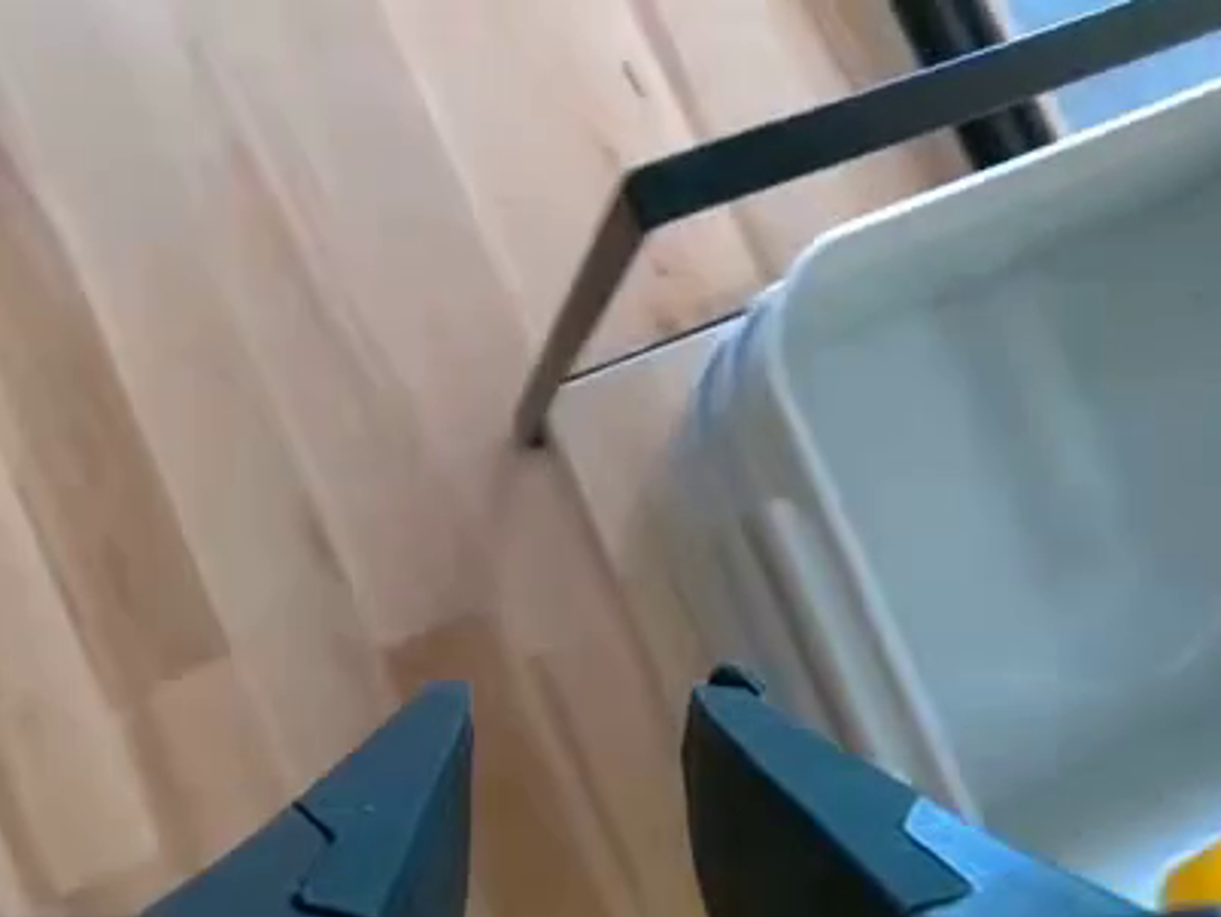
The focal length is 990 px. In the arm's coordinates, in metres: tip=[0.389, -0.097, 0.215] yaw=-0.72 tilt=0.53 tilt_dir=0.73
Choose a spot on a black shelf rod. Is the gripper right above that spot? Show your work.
Black shelf rod: at (870, 138)
Going straight down, the gripper lands at: (474, 717)
Error right in the image ≈ 0.063 m
Error up in the image ≈ 0.104 m
Image right, in the arm's axes = (cos(yaw), sin(yaw)) = (cos(-0.72), sin(-0.72)) = (0.752, -0.659)
Image up, in the arm's axes = (-sin(yaw), cos(yaw)) = (0.659, 0.752)
Move = error right × image right + error up × image up = 0.063 × (0.752, -0.659) + 0.104 × (0.659, 0.752) = (0.116, 0.037) m
New position = tip + move = (0.389, -0.097) + (0.116, 0.037) = (0.505, -0.060) m
Length of the move = √(0.116² + 0.037²) = 0.122 m
Lined up (within 0.02 m)? 0.122 ≥ 0.02, so no
